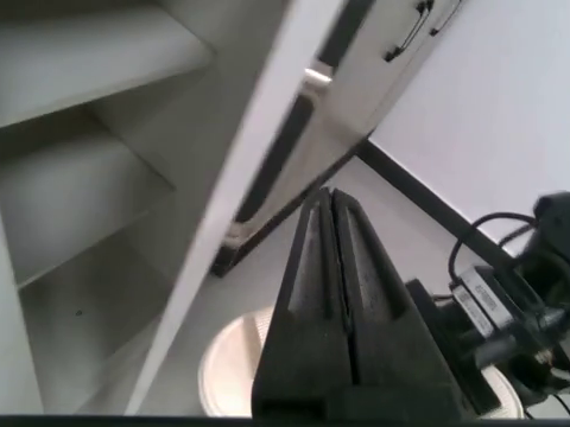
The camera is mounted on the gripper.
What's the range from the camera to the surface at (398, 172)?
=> 48.3 inches.
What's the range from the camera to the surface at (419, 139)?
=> 45.0 inches.
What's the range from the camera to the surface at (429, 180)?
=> 46.8 inches.
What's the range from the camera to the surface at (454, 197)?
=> 46.0 inches.
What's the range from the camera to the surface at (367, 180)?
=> 48.7 inches.
